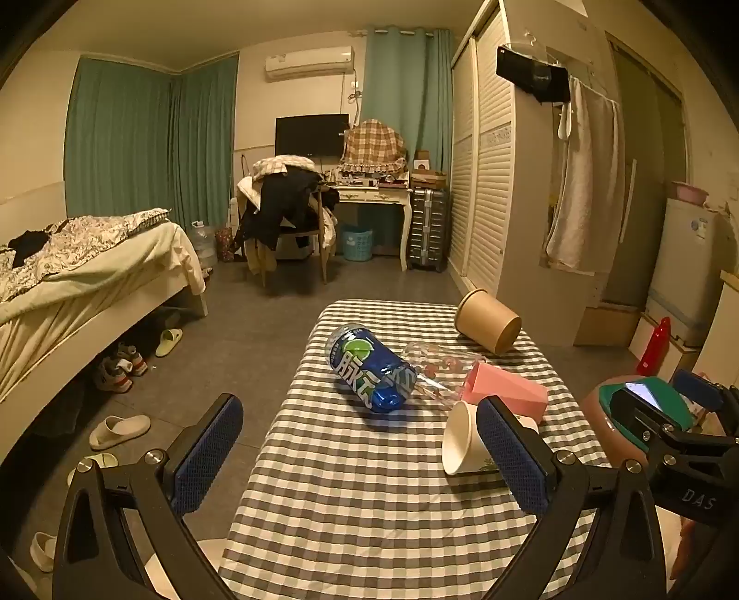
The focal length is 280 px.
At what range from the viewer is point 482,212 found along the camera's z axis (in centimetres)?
161.6

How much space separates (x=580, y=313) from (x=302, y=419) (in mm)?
1629

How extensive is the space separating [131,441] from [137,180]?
112.65 inches

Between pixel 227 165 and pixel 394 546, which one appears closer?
pixel 394 546

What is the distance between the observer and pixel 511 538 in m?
0.163

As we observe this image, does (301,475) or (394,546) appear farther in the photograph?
(301,475)

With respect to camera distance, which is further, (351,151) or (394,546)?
(351,151)

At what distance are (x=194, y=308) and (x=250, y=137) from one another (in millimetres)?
2079

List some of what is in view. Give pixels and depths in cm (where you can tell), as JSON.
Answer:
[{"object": "clear glass", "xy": [439, 367]}, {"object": "brown paper cup", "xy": [490, 323], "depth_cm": 40.5}, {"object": "pink faceted cup", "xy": [506, 393]}, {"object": "blue printed cup", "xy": [370, 369], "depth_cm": 29.9}, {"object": "floor", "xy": [173, 396], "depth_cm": 97.0}, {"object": "bed", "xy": [83, 286]}]

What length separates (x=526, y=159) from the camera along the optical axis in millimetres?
971

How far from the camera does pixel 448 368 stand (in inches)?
14.81

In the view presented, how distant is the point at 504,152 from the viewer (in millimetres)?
1189

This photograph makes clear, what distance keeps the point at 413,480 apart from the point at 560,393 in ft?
0.849

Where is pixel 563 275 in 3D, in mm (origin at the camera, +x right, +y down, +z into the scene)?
(1048, -208, 1179)

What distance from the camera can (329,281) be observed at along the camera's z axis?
84.93 inches

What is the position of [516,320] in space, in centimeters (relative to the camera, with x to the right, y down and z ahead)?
(24.6, 0.6, 39.8)

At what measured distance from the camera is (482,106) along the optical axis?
140.1 cm

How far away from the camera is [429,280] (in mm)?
2229
